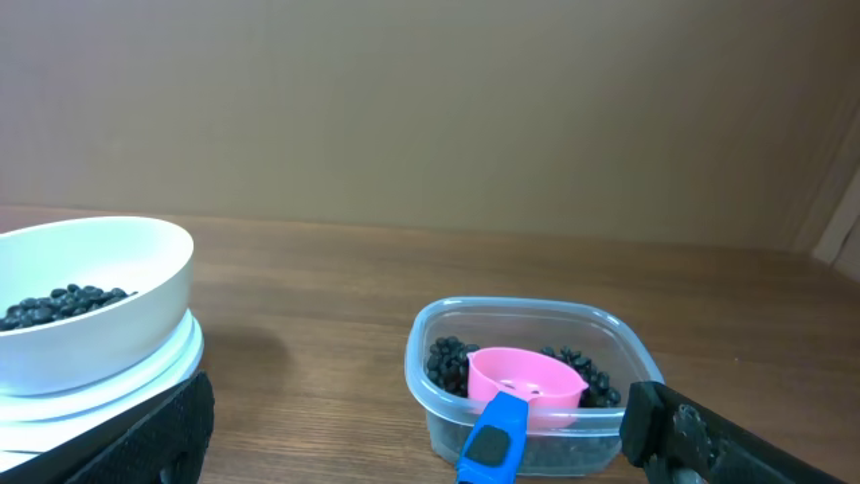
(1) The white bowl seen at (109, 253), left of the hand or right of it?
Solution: left
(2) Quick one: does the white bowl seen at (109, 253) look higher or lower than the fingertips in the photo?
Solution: higher
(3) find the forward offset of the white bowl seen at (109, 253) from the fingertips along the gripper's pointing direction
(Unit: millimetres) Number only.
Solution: 260
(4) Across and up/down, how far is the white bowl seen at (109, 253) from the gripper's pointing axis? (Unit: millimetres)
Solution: left 274 / down 93
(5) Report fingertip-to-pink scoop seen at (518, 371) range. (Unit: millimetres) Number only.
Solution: 240
